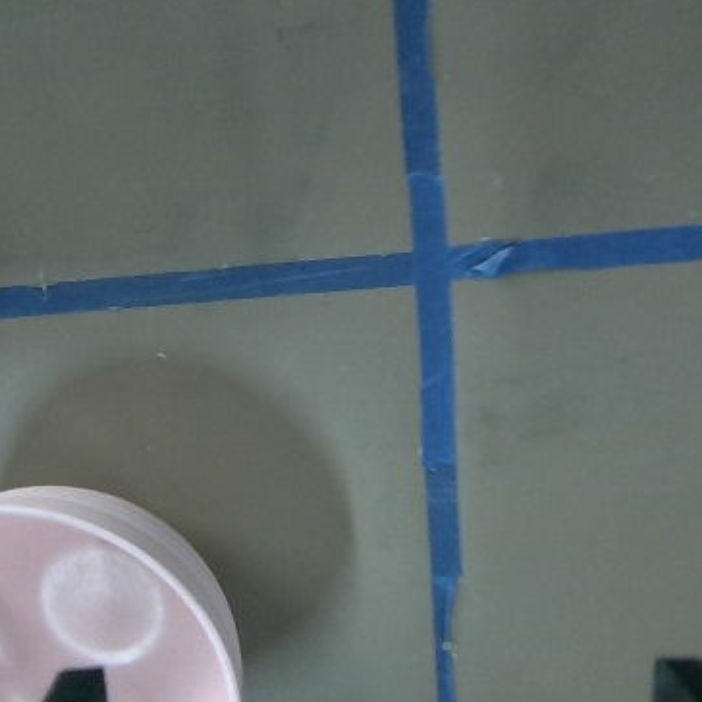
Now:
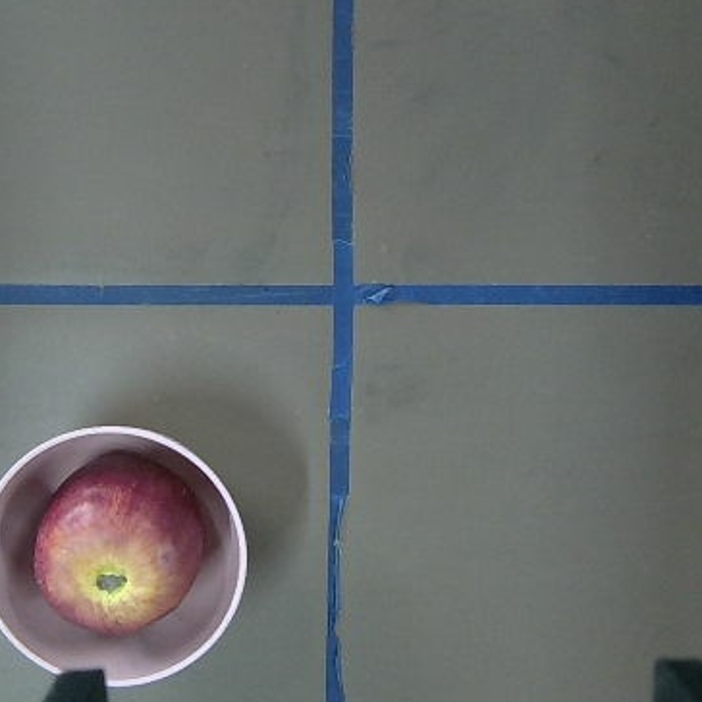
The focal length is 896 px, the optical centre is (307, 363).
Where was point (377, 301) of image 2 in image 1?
[490, 272]
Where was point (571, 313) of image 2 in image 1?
out of view
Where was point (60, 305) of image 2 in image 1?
out of view
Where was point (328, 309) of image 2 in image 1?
[408, 291]
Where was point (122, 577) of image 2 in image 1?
out of view
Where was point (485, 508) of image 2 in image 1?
[690, 590]
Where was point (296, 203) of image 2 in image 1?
[336, 117]
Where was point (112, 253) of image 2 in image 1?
[52, 231]
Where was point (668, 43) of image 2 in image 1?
out of view
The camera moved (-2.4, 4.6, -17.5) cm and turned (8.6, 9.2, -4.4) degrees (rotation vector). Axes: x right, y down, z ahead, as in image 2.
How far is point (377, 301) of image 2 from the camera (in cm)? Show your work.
Match in image 1: (490, 272)
Lens distortion: small
Corrected for the turn = (490, 272) rotated by (-8.6, -9.2, 4.4) degrees = (344, 416)
Shift in y = 416 - 301 = 115 px
Pixels from centre = 416 - 363 = 53 px
Depth = (focal length * move down - pixels from centre * move ahead) / shift = (896 * 4.6 - 53 * (-17.5)) / 115 = (4121.6 - (-927.5)) / 115 = 5049.1 / 115 = 43.9 cm
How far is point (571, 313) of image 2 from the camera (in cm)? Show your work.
Match in image 1: out of view, so can't triangulate
Estimated depth ~ 43.9 cm
